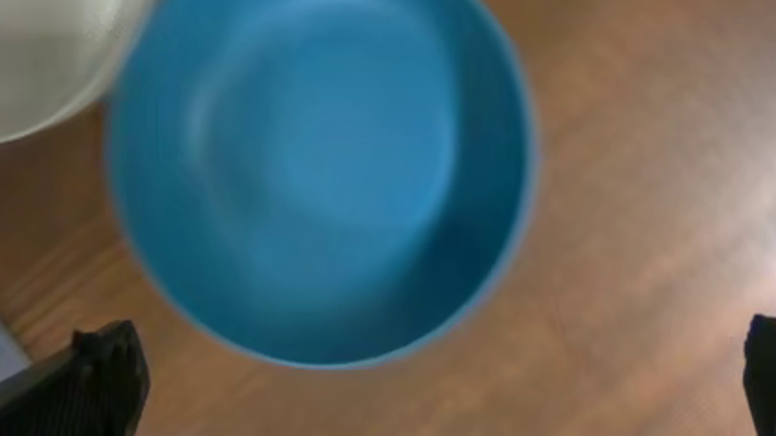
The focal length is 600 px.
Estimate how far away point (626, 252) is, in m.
0.300
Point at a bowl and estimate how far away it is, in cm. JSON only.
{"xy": [322, 149], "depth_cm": 31.8}
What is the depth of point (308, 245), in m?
0.321
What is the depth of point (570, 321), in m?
0.305
